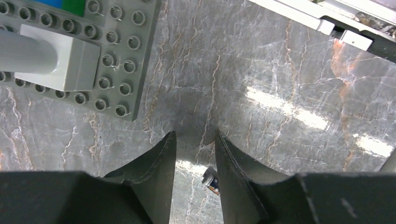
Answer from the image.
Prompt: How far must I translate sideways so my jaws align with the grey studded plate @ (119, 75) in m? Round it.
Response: left: 0.05

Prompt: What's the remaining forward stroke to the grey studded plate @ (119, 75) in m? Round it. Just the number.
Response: 0.03

